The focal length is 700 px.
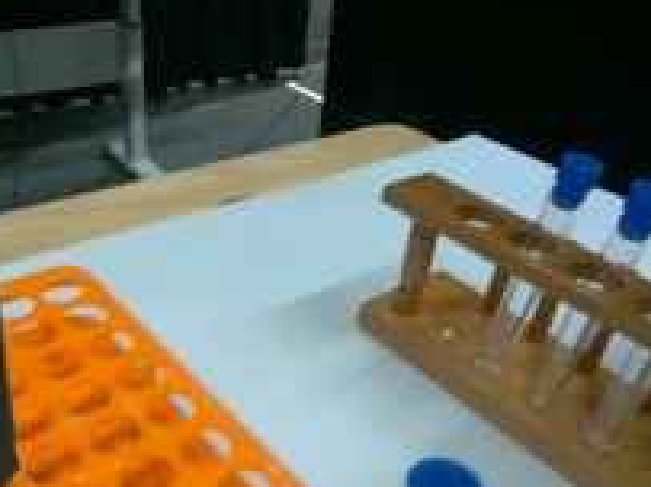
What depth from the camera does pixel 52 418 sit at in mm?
235

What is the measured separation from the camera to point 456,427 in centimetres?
32.5

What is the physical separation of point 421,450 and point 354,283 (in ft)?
0.44

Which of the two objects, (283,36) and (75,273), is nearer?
(75,273)

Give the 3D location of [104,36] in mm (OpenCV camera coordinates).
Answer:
(-557, -516, 1750)

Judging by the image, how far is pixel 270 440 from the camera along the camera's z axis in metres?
0.30

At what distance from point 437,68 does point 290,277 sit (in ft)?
3.75

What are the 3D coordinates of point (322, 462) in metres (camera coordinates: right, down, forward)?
(-0.002, 0.095, 0.296)

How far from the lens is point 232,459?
0.23 metres

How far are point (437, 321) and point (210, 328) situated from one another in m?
0.12

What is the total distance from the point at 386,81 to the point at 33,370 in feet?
4.54

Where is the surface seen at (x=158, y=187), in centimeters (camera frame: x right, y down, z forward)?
(-13.2, -4.4, 54.8)

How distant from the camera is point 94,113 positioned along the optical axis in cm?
226.2

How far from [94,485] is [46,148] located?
6.480 ft

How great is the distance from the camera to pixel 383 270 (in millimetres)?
439

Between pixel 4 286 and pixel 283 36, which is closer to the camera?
pixel 4 286

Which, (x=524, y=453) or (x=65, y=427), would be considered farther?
(x=524, y=453)

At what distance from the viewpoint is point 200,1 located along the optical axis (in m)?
2.38

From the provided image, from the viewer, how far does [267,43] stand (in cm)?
265.3

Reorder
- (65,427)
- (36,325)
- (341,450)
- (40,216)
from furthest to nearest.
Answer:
(40,216) → (341,450) → (36,325) → (65,427)

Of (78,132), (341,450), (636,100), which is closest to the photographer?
(341,450)

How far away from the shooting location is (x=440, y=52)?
1.46 metres

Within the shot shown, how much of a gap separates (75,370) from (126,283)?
5.30 inches
